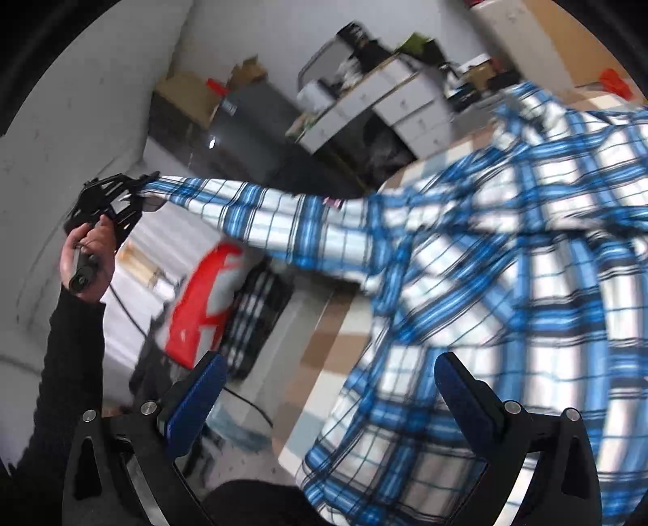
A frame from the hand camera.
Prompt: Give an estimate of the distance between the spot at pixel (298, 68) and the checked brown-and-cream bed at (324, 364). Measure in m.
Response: That's roughly 1.993m.

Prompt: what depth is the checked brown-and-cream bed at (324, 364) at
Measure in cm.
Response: I'd say 33.1cm.

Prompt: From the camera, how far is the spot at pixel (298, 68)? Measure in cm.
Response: Depth: 135.6cm.

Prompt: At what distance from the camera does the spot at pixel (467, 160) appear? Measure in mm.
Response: The depth is 343mm.

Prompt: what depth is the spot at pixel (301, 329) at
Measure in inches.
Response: Somewhere near 15.5in.

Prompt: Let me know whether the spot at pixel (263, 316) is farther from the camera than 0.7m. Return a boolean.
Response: false

